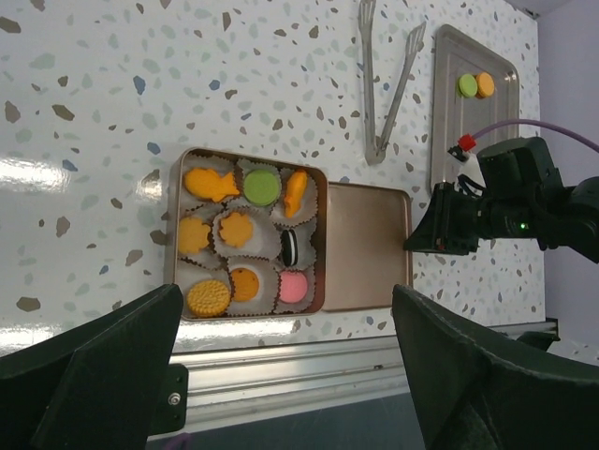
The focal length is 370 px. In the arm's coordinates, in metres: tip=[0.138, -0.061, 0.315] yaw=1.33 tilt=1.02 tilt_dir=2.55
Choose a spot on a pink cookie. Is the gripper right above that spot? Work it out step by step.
Pink cookie: pixel (294, 281)
Going straight down, the gripper lands at: (173, 270)
Error right in the picture ≈ 0.152 m
Error up in the picture ≈ -0.017 m
Picture right, in the arm's axes = (cos(yaw), sin(yaw)) = (cos(1.33), sin(1.33)) = (0.238, 0.971)
Picture up, in the arm's axes = (-sin(yaw), cos(yaw)) = (-0.971, 0.238)
Move = error right * picture right + error up * picture up = 0.152 * (0.238, 0.971) + (-0.017) * (-0.971, 0.238) = (0.053, 0.144) m
New position = tip + move = (0.138, -0.061) + (0.053, 0.144) = (0.191, 0.083) m
Length of the move = sqrt(0.053^2 + 0.144^2) = 0.153 m
Lined up (within 0.02 m)? 0.153 >= 0.02, so no
